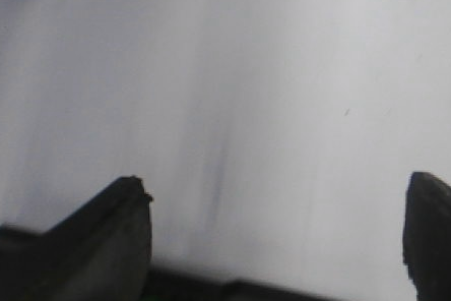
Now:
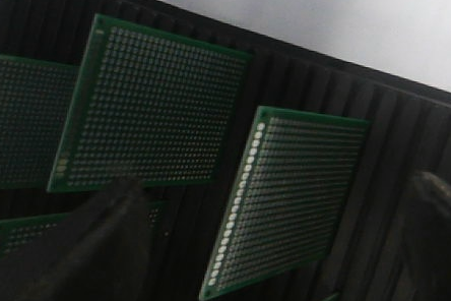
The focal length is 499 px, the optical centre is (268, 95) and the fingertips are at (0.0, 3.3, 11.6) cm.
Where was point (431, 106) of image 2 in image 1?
out of view
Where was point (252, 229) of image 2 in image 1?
out of view
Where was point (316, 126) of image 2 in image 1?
out of view
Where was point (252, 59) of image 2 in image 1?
out of view
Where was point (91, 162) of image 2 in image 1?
out of view
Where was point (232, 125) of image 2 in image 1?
out of view
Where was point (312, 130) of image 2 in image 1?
out of view
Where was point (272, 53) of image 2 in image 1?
[175, 292]
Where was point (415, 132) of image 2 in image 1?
out of view
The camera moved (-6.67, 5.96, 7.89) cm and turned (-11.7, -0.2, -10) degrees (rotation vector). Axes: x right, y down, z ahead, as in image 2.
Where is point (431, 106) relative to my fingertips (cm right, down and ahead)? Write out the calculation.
Same point in image 1: out of view, so can't triangulate
Estimated depth ≈ 20.1 cm
Right of the camera = (x - centre x) × depth / focal length = (431 - 268) × 20.1 / 499 = 6.6 cm
Down from the camera = (y - centre y) × depth / focal length = (106 - 95) × 20.1 / 499 = 0.4 cm
From the fingertips = (right, down, depth) - fingertips = (6.6, 0.4, 20.1) - (0.0, 3.3, 11.6) = (6.6, -2.9, 8.5) cm
If I closed now, would that point be between the fingertips? no
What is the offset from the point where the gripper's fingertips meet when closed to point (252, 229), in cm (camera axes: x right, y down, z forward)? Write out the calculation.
Same point in image 1: out of view, so can't triangulate
Estimated depth ≈ 15.7 cm
Right of the camera = (x - centre x) × depth / focal length = (252 - 268) × 15.7 / 499 = -0.5 cm
Down from the camera = (y - centre y) × depth / focal length = (229 - 95) × 15.7 / 499 = 4.2 cm
From the fingertips = (right, down, depth) - fingertips = (-0.5, 4.2, 15.7) - (0.0, 3.3, 11.6) = (-0.5, 0.9, 4.1) cm
If I closed now, would that point be between the fingertips? no
